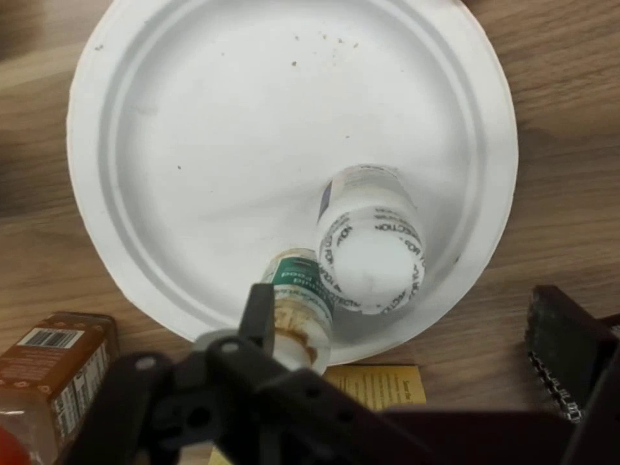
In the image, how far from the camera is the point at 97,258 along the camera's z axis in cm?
27.9

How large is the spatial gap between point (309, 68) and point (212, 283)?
5.18 inches

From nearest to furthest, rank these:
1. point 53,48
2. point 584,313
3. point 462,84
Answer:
point 584,313 < point 462,84 < point 53,48

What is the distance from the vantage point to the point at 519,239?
0.256 meters

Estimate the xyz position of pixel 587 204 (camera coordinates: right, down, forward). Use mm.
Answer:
(145, -15, 247)

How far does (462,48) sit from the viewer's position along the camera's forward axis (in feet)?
0.688

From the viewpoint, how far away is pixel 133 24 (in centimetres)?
21.0

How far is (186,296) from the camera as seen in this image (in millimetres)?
275

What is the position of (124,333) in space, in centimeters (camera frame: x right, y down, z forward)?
(-11.6, 6.3, 29.8)

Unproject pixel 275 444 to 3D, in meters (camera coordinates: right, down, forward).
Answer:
(-0.007, 0.043, 0.096)

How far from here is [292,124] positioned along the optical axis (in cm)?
24.2

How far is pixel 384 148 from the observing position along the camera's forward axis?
24.3cm

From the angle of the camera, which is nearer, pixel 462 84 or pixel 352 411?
pixel 352 411

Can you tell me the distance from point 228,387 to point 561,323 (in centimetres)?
9.7

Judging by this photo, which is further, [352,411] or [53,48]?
[53,48]

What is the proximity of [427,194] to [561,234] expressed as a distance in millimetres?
76

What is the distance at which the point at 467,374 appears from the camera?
0.290 meters

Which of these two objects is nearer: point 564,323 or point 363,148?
point 564,323

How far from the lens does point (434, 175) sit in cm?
24.5

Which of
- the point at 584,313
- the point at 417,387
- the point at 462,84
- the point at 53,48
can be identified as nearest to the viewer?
the point at 584,313

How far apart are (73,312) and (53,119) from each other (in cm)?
11.7

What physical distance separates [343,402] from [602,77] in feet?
0.711

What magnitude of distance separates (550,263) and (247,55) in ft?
0.639
